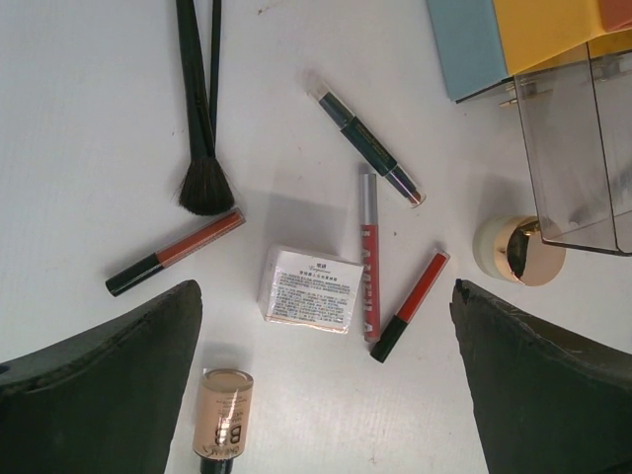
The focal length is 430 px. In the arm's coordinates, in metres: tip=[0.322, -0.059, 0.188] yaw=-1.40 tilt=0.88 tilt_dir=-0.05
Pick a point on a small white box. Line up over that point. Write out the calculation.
Small white box: at (308, 280)
Going straight down, the gripper lands at: (278, 260)
Gap right in the picture ~ 0.019 m
Gap up in the picture ~ -0.013 m
Picture right, in the arm's axes = (cos(yaw), sin(yaw)) = (cos(-1.40), sin(-1.40)) = (0.170, -0.985)
Picture up, in the arm's axes = (-sin(yaw), cos(yaw)) = (0.985, 0.170)
Move = gap right * picture right + gap up * picture up = 0.019 * (0.170, -0.985) + (-0.013) * (0.985, 0.170) = (-0.010, -0.021) m
New position = tip + move = (0.322, -0.059) + (-0.010, -0.021) = (0.312, -0.080) m
Length of the move = sqrt((-0.010)**2 + (-0.021)**2) = 0.023 m
Already lined up (within 0.02 m)? 0.023 >= 0.02, so no
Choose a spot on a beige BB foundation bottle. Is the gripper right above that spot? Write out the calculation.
Beige BB foundation bottle: at (224, 400)
Going straight down, the gripper lands at: (278, 260)
Gap right in the picture ~ -0.034 m
Gap up in the picture ~ -0.097 m
Picture right, in the arm's axes = (cos(yaw), sin(yaw)) = (cos(-1.40), sin(-1.40)) = (0.170, -0.985)
Picture up, in the arm's axes = (-sin(yaw), cos(yaw)) = (0.985, 0.170)
Move = gap right * picture right + gap up * picture up = -0.034 * (0.170, -0.985) + (-0.097) * (0.985, 0.170) = (-0.101, 0.017) m
New position = tip + move = (0.322, -0.059) + (-0.101, 0.017) = (0.221, -0.042) m
Length of the move = sqrt((-0.101)**2 + 0.017**2) = 0.102 m
Lined up (within 0.02 m)? 0.102 >= 0.02, so no
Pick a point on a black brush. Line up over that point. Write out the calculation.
Black brush: at (206, 197)
Going straight down, the gripper lands at: (278, 260)
Gap right in the picture ~ -0.045 m
Gap up in the picture ~ 0.041 m
Picture right, in the arm's axes = (cos(yaw), sin(yaw)) = (cos(-1.40), sin(-1.40)) = (0.170, -0.985)
Picture up, in the arm's axes = (-sin(yaw), cos(yaw)) = (0.985, 0.170)
Move = gap right * picture right + gap up * picture up = -0.045 * (0.170, -0.985) + 0.041 * (0.985, 0.170) = (0.033, 0.051) m
New position = tip + move = (0.322, -0.059) + (0.033, 0.051) = (0.355, -0.008) m
Length of the move = sqrt(0.033**2 + 0.051**2) = 0.061 m
Already lined up (within 0.02 m)? 0.061 >= 0.02, so no
